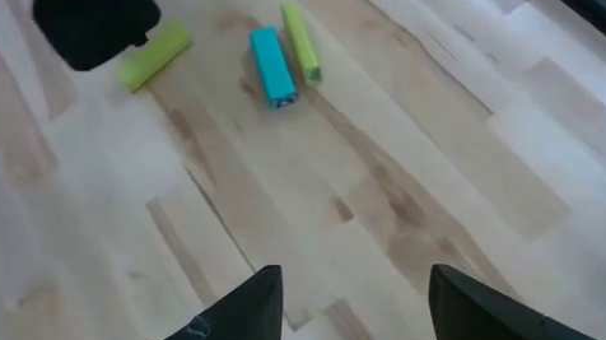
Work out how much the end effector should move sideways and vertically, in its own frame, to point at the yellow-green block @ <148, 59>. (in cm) left: 17 centimetres, then up: 6 centimetres
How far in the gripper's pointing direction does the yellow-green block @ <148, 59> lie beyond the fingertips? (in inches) 12 inches
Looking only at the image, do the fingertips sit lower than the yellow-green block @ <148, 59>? yes
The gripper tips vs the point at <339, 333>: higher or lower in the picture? higher
